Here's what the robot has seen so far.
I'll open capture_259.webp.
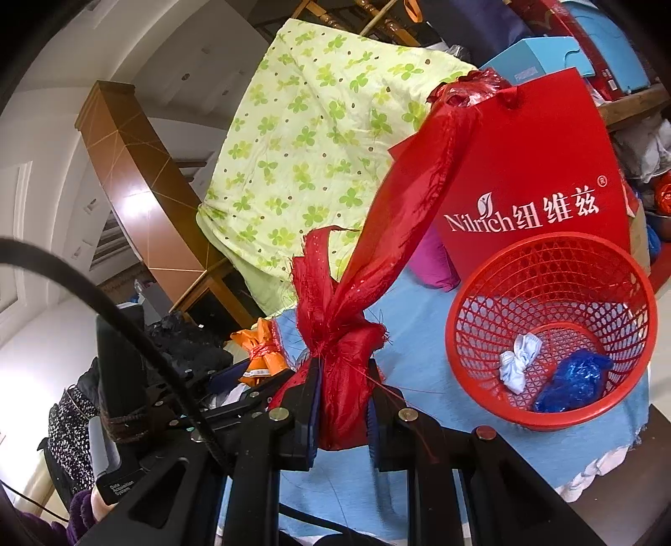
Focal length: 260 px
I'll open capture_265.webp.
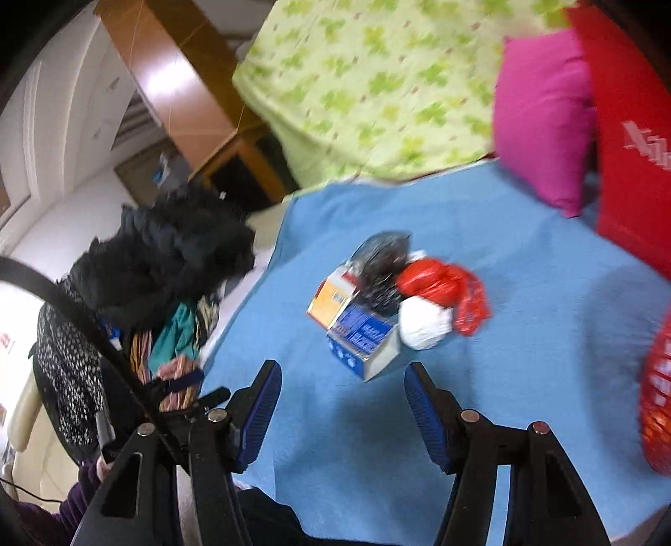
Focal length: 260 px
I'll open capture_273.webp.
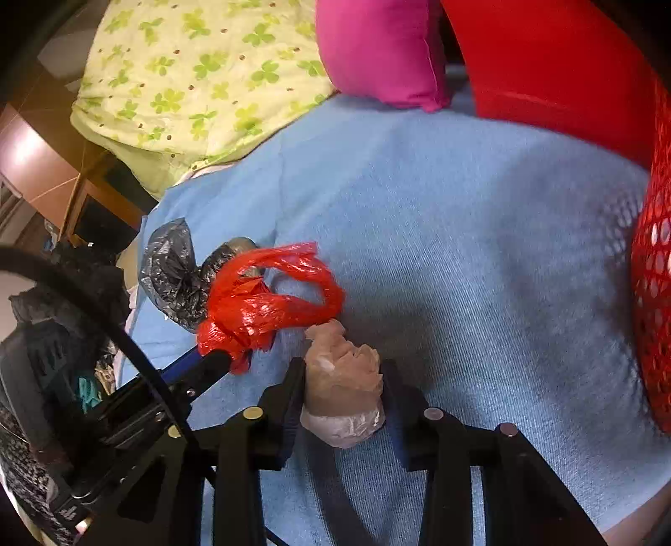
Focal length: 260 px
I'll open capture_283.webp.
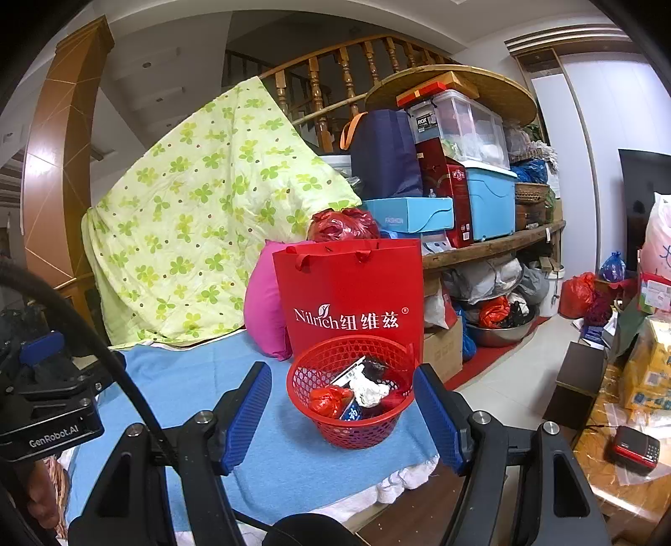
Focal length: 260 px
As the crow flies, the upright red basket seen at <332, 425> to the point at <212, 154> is 139.8 cm.
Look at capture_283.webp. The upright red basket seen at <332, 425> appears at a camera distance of 34.4 cm.
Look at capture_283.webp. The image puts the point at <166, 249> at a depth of 108.9 cm.
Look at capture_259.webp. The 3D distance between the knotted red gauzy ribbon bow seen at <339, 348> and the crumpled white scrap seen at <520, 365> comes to 29.5 cm.
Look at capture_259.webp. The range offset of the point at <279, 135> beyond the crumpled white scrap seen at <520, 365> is 80.1 cm.
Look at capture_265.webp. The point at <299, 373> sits 36.5 cm from the camera.
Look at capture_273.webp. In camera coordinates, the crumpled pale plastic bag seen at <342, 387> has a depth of 10.6 cm.
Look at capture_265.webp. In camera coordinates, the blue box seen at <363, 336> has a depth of 30.1 cm.
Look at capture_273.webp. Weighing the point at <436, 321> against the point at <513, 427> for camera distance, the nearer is the point at <513, 427>.
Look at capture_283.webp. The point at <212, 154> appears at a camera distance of 111.5 cm.
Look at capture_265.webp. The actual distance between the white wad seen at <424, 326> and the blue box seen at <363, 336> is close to 7.4 cm.
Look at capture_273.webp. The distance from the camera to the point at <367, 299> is 16.9 cm.
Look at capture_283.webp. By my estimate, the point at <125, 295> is 92.8 cm from the camera.
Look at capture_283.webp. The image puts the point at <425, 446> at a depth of 45.1 cm.
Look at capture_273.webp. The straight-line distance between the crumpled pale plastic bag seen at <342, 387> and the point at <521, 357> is 9.3 cm.
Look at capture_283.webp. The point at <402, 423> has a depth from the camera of 47.8 cm.
